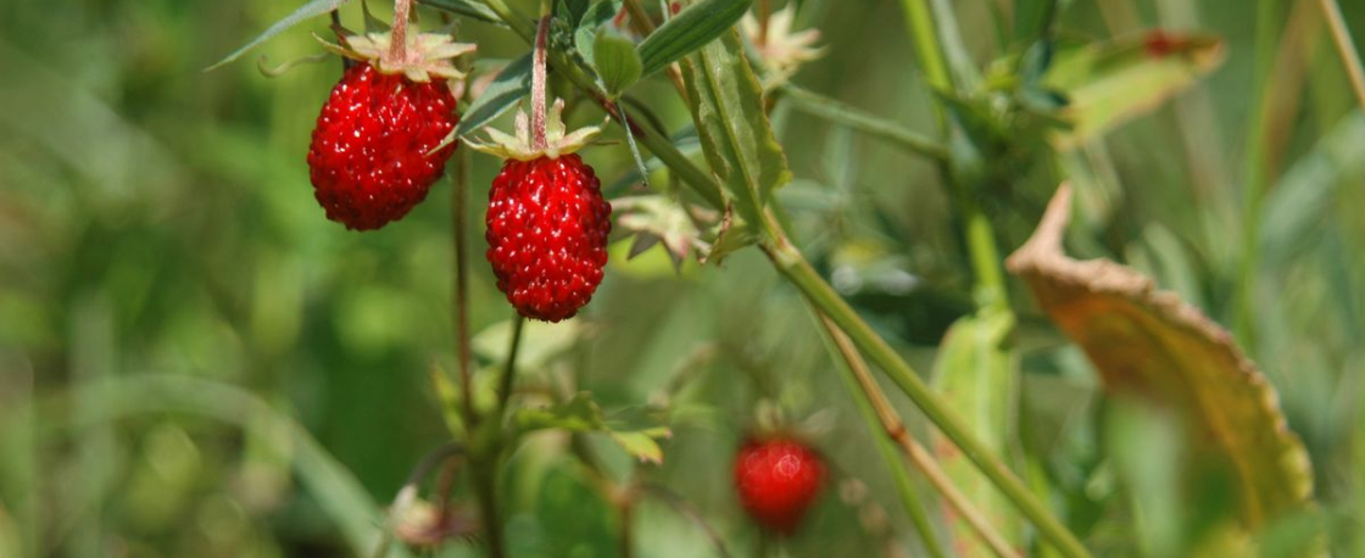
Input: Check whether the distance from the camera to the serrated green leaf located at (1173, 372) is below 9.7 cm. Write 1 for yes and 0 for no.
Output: 0
